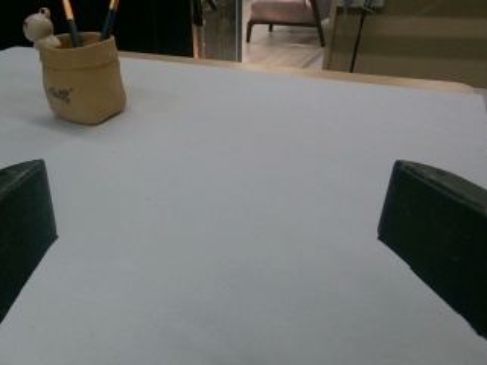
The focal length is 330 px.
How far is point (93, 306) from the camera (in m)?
0.164
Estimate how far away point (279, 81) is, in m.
0.415
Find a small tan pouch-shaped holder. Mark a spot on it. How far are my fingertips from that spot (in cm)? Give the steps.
Where the fingertips would meet: at (224, 201), depth ~ 11.2 cm
Small tan pouch-shaped holder: at (81, 70), depth ~ 30.7 cm
Forward = object depth - fingertip depth = 30.7 - 11.2 = 19.5 cm
Right of the fingertips ~ -11.8 cm
Down from the fingertips ~ -11.0 cm
Straight-line distance = sqrt(forward**2 + right**2 + down**2) = sqrt(19.5**2 + (-11.8)**2 + (-11.0)**2) = 25.3 cm
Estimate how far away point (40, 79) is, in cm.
48.6
